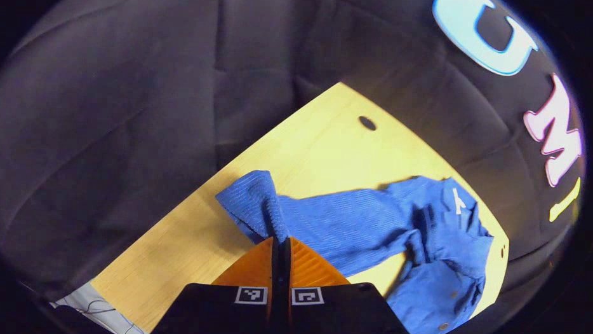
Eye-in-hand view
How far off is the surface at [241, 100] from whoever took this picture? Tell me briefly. The surface at [241, 100] is at a depth of 54.9 cm.
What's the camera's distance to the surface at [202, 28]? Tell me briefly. The camera depth at the surface at [202, 28] is 30.8 cm.
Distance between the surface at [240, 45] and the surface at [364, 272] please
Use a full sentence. The 3D distance between the surface at [240, 45] and the surface at [364, 272] comes to 58.4 cm.
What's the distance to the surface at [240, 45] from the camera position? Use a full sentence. The surface at [240, 45] lies at roughly 40.1 cm from the camera.
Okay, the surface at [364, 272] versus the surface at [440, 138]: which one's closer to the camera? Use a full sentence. Comparing how far the surface at [364, 272] and the surface at [440, 138] are from the camera, the nearer is the surface at [364, 272].
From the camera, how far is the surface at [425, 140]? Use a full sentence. Looking through the camera, the surface at [425, 140] is about 50.1 cm away.
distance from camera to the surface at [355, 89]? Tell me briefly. The depth of the surface at [355, 89] is 49.8 cm.
